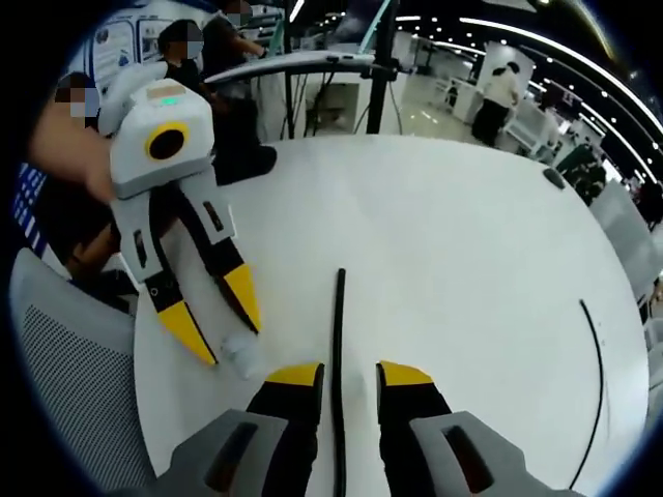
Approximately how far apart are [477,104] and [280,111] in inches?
123.77

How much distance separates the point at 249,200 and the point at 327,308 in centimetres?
16.0

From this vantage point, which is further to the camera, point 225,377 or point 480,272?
point 480,272

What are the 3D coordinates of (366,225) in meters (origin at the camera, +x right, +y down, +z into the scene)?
(0.025, -0.034, 0.224)

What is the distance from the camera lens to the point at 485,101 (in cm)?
194.0

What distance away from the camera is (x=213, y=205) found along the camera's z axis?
140 mm

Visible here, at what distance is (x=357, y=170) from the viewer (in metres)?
0.282

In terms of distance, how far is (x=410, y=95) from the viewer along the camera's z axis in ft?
11.111

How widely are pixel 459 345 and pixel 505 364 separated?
0.059 meters

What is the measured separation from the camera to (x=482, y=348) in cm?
15.4

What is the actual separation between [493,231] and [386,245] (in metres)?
0.162

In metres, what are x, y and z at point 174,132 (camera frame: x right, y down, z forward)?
(-0.093, -0.070, 0.079)

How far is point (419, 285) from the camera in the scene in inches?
7.41

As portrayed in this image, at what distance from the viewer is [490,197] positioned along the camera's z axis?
0.286 meters

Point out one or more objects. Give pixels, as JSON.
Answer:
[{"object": "thin black cable", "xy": [339, 311]}]

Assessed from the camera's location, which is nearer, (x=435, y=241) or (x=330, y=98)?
(x=435, y=241)

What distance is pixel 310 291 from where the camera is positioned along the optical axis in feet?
0.585
